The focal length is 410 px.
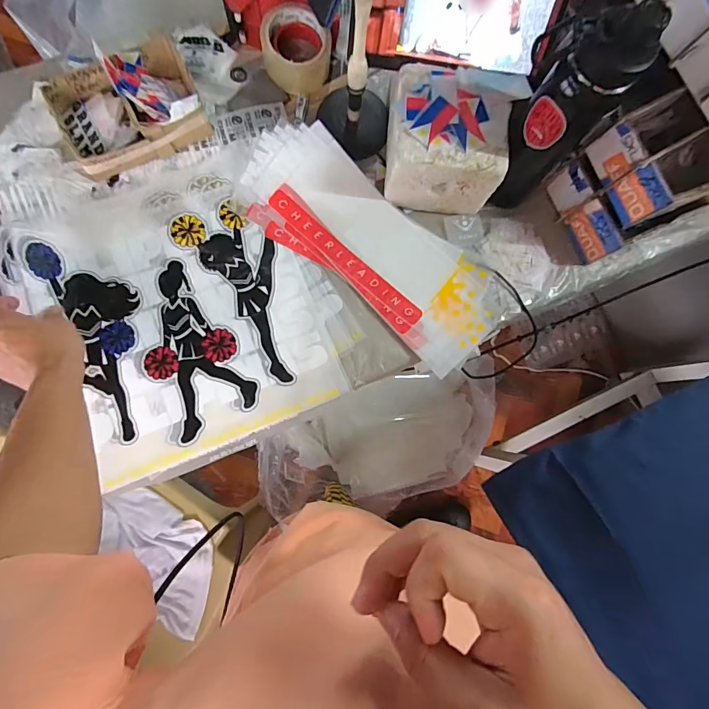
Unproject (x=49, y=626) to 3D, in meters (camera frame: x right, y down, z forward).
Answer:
(-0.163, 0.146, 0.222)

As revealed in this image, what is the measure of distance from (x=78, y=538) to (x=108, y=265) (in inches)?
15.21

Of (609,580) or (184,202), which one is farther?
(184,202)

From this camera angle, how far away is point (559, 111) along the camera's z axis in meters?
0.451

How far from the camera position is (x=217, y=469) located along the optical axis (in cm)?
130.3

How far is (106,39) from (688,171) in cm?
115.6

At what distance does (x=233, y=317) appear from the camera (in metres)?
0.578

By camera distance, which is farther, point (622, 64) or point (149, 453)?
point (149, 453)

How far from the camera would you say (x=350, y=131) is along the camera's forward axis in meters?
0.617

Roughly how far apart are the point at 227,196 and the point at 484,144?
360mm

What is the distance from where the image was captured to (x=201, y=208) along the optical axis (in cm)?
59.8

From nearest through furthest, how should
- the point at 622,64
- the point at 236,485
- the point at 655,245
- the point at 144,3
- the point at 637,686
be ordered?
the point at 622,64, the point at 637,686, the point at 655,245, the point at 144,3, the point at 236,485

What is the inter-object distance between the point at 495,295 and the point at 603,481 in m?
0.284

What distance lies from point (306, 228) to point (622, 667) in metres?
0.656

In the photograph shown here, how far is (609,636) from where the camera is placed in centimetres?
44.9

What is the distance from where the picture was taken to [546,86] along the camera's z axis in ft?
1.505

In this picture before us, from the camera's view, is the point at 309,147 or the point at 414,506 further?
the point at 414,506

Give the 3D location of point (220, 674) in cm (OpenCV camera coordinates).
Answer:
(-6.9, 16.5, 21.4)

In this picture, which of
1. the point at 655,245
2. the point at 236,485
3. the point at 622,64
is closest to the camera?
the point at 622,64

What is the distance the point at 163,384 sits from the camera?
1.824 ft

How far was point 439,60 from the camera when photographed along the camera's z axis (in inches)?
21.18

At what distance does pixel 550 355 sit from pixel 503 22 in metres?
1.160

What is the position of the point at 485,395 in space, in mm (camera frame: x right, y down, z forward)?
(324, 102, 1028)
